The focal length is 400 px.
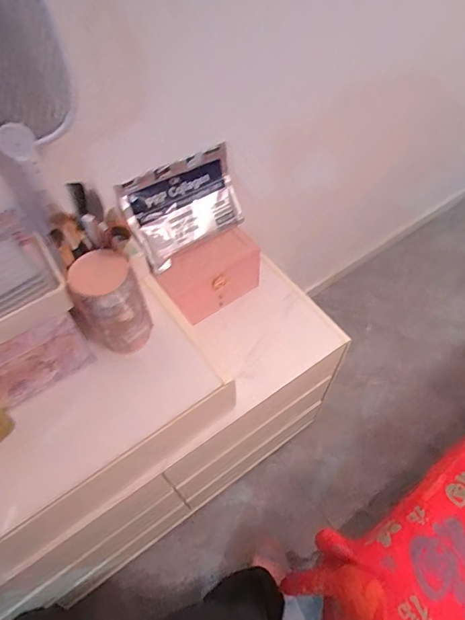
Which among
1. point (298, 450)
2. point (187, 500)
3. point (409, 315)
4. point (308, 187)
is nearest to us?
point (187, 500)

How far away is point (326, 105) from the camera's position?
50.98 inches

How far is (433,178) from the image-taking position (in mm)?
1842

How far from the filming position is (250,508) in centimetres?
126.1

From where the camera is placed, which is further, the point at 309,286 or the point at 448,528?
the point at 309,286

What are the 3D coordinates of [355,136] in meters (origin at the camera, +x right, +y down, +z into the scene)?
(0.465, -0.655, 1.507)

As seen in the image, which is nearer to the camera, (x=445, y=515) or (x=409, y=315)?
(x=445, y=515)

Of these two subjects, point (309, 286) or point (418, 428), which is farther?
point (309, 286)

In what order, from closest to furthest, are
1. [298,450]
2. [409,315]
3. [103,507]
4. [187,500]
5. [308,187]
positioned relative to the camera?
[103,507]
[187,500]
[298,450]
[308,187]
[409,315]

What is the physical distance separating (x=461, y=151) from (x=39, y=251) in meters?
1.92

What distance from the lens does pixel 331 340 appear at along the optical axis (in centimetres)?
90.1

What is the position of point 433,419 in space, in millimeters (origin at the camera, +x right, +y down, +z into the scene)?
(732, 401, 1460)

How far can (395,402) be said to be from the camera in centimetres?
148.6

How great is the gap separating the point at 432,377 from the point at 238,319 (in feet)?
3.23

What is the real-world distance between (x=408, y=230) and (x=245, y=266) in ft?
4.18

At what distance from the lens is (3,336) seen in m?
0.60

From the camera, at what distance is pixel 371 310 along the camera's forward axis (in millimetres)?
1641

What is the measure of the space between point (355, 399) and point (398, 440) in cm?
20.1

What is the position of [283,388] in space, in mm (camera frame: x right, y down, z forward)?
(108, 167, 854)

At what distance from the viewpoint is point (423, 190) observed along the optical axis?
1.85 meters

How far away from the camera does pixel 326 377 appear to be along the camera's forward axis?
1.03 meters

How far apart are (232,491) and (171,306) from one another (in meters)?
0.73

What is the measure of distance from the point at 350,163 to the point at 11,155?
1285 mm
